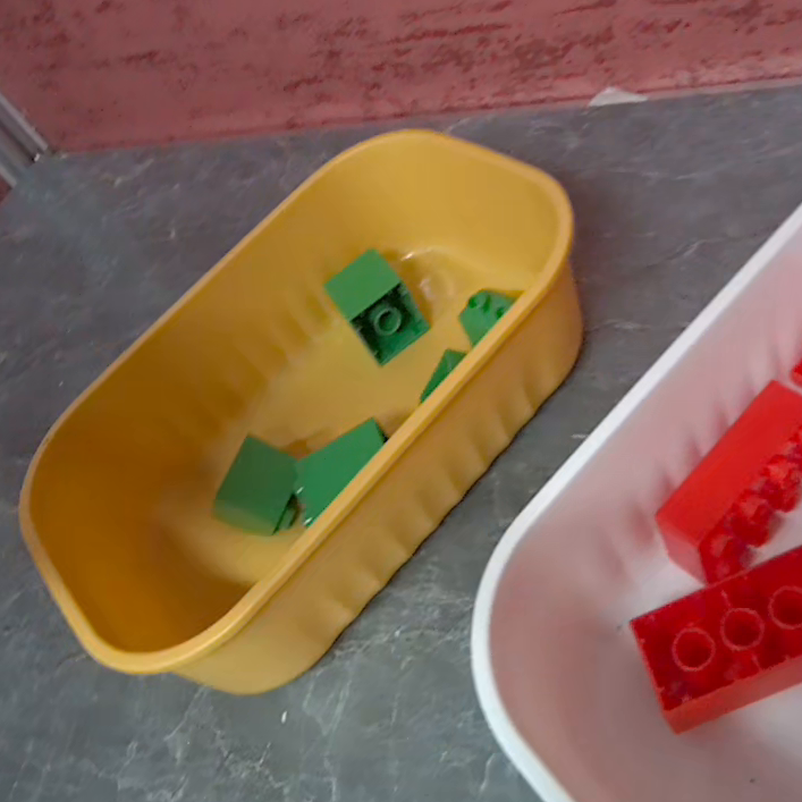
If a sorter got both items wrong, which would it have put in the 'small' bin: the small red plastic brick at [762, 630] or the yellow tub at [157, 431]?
the yellow tub

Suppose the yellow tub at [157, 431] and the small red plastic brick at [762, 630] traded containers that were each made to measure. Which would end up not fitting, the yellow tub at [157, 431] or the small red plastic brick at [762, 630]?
the yellow tub

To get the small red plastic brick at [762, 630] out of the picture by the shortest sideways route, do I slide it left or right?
right

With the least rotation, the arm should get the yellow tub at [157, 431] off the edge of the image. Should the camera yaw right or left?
right

